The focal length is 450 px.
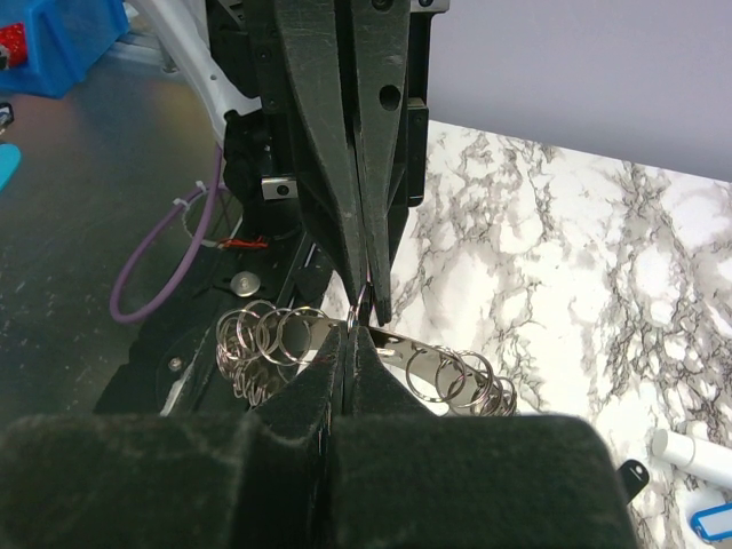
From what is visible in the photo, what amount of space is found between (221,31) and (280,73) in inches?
5.80

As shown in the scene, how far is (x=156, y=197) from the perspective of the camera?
52.1 centimetres

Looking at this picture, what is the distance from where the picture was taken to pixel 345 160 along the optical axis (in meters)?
0.160

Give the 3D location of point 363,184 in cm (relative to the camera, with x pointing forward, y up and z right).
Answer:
(16.2, 3.3, -0.2)

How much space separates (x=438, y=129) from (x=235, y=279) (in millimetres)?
359

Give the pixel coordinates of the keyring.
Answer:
(452, 368)

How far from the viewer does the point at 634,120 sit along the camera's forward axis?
609 mm

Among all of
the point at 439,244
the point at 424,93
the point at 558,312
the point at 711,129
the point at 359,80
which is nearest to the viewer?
the point at 359,80

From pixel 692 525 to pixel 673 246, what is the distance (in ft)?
1.024

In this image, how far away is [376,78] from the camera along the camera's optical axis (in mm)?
158

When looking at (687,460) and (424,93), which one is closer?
(424,93)

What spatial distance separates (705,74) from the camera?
0.546m

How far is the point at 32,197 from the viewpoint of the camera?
1.665ft

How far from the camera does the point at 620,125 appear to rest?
618mm

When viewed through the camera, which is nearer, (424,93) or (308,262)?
(424,93)

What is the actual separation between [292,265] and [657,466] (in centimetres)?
38.5

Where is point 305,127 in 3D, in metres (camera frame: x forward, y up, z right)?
(0.160, 0.053, -0.022)

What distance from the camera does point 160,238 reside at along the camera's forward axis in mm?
485
